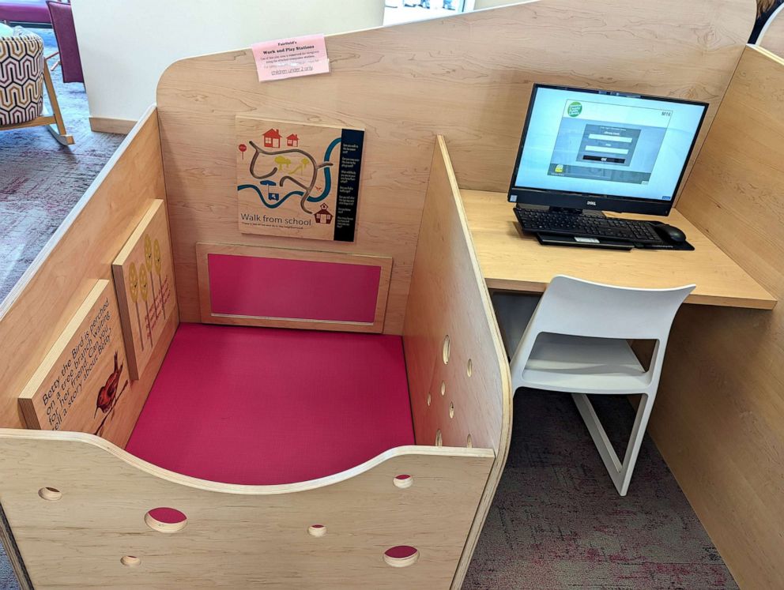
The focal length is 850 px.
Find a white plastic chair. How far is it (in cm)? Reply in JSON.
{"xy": [597, 353], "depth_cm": 251.7}
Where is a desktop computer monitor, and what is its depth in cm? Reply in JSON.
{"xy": [604, 150], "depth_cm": 244.1}
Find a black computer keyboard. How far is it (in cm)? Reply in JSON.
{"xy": [586, 226], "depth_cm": 250.0}
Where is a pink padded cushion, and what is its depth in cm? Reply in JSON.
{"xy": [273, 404], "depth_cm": 255.7}
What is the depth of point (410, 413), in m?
2.626
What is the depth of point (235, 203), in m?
2.685
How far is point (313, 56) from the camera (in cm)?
242.8
